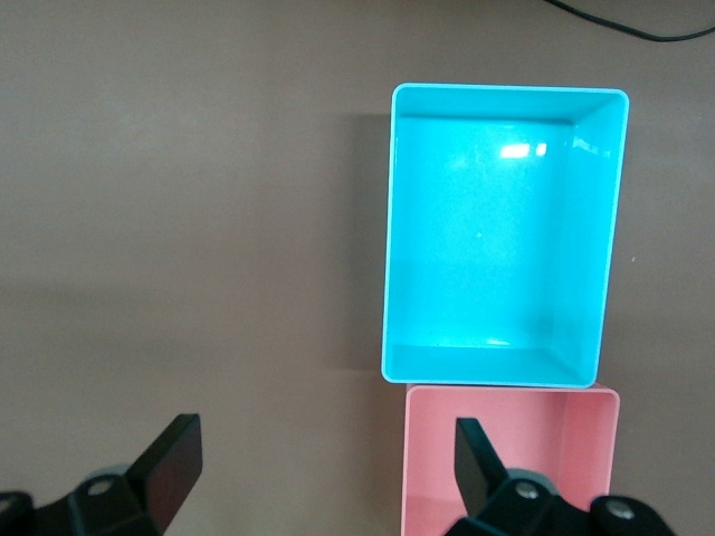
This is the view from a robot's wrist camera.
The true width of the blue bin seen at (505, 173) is 26 centimeters.
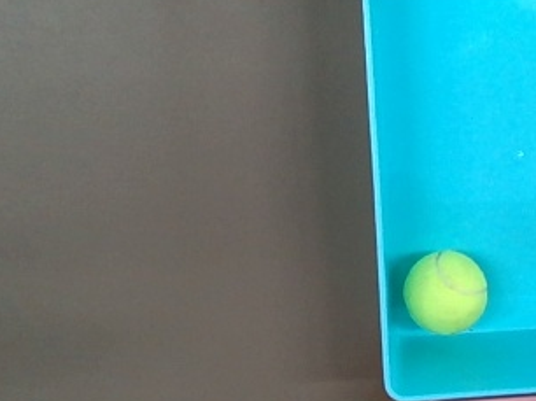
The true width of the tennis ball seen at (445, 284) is 6 centimeters.
